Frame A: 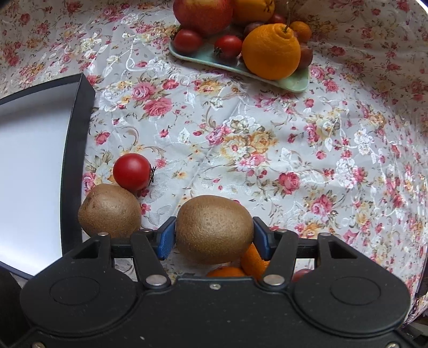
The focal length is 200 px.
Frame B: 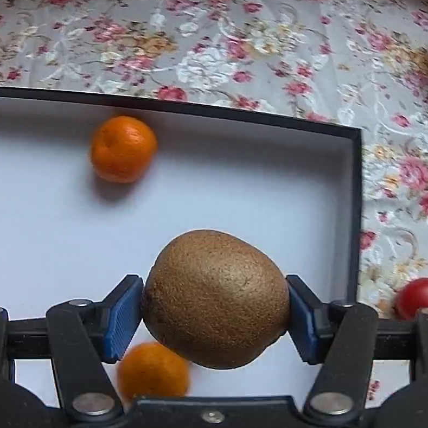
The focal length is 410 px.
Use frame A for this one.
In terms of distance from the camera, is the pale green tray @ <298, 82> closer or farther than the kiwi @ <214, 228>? farther
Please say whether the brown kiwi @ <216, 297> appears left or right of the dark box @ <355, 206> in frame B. left
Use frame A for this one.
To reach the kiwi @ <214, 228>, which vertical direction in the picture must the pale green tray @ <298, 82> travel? down
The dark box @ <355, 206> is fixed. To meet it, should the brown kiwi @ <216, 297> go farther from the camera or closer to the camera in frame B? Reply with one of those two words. farther
